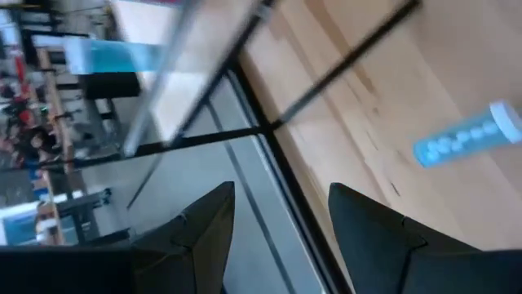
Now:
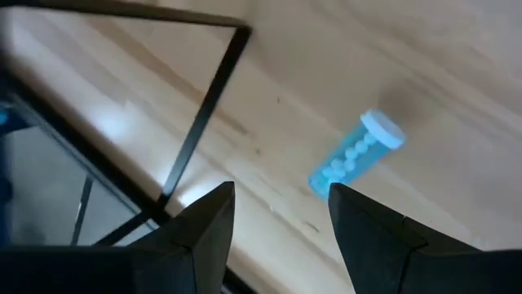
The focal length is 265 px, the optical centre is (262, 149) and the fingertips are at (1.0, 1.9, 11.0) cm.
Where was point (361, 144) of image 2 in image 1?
[477, 130]
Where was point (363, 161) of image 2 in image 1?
[473, 145]
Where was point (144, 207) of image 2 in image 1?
[261, 124]
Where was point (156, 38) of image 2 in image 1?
out of view
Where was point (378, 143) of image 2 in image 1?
[500, 133]
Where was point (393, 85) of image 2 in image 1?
out of view
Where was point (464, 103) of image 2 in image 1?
out of view
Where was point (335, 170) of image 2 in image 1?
[441, 145]
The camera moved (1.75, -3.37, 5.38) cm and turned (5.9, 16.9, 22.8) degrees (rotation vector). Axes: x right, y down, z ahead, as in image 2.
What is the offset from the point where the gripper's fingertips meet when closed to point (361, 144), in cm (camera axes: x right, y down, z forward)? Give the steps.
Same point in image 1: (477, 130)
Lens distortion: small
Corrected for the turn = (477, 130) rotated by (-5.9, -16.9, -22.8) degrees = (355, 103)
Shift in y = 103 - 144 = -41 px
Pixels from centre = 103 - 149 = -46 px
Depth = (focal length · move down - pixels from centre · move ahead) / shift = (265 · (-3.37) - (-46) · 5.38) / (-41) = (-893.05 - (-247.48)) / (-41) = -645.57 / (-41) = 15.7 cm
Right of the camera = (x - centre x) · depth / focal length = (361 - 262) · 15.7 / 265 = 5.9 cm
Down from the camera = (y - centre y) · depth / focal length = (144 - 149) · 15.7 / 265 = -0.3 cm
Offset = (right, down, depth) - fingertips = (5.9, -0.3, 15.7) - (1.0, 1.9, 11.0) = (4.9, -2.2, 4.7) cm
Is that point where the fingertips would close? no
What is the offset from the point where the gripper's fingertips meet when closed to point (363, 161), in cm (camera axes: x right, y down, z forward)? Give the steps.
Same point in image 1: (473, 145)
Lens distortion: small
Corrected for the turn = (473, 145) rotated by (-5.9, -16.9, -22.8) degrees = (358, 116)
Shift in y = 116 - 161 = -45 px
Pixels from centre = 116 - 149 = -33 px
Depth = (focal length · move down - pixels from centre · move ahead) / shift = (265 · (-3.37) - (-33) · 5.38) / (-45) = (-893.05 - (-177.54)) / (-45) = -715.51 / (-45) = 15.9 cm
Right of the camera = (x - centre x) · depth / focal length = (363 - 262) · 15.9 / 265 = 6.1 cm
Down from the camera = (y - centre y) · depth / focal length = (161 - 149) · 15.9 / 265 = 0.7 cm
Offset = (right, down, depth) - fingertips = (6.1, 0.7, 15.9) - (1.0, 1.9, 11.0) = (5.1, -1.2, 4.9) cm
Is that point where the fingertips would close? no
